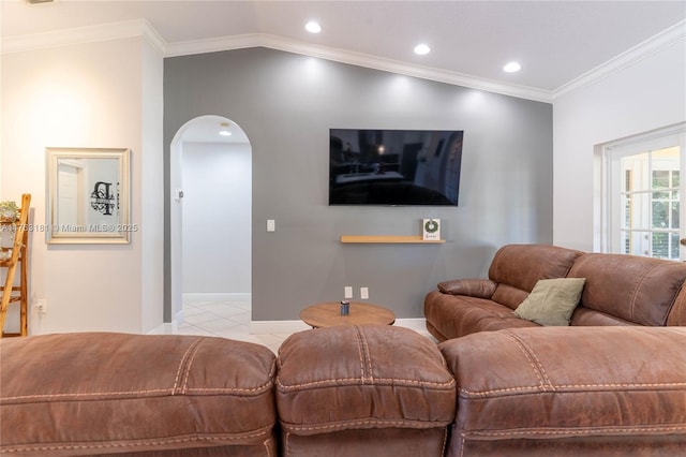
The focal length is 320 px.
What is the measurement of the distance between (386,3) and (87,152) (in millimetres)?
2985

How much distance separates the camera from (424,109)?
3.71 metres

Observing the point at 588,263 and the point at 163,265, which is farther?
the point at 163,265

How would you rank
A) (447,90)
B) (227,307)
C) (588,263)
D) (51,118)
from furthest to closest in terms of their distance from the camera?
(227,307) → (447,90) → (51,118) → (588,263)

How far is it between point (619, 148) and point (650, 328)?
11.0 ft

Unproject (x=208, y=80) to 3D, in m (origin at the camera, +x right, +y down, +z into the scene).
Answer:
(-1.46, -1.60, 3.51)

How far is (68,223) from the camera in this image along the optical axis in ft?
9.98

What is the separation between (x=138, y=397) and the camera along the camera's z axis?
23.7 inches

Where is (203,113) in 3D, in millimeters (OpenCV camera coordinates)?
(-1512, -1246, 3510)

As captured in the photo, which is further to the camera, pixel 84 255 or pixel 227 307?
pixel 227 307

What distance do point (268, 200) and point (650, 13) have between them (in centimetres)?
356

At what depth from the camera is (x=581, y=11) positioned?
2.48 m

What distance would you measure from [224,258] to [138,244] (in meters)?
1.99

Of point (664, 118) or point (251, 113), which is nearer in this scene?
point (664, 118)

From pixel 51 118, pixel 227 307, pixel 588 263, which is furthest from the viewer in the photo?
pixel 227 307

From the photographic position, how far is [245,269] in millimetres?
5051

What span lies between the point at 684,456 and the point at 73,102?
4.31m

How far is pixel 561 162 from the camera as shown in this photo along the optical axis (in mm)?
3773

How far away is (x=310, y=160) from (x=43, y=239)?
2642 mm

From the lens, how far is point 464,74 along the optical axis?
366 cm

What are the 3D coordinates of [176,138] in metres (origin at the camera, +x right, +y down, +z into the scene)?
(-1.81, -0.97, 3.52)

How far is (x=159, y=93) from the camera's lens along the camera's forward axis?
339cm

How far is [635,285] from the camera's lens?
2.03 m
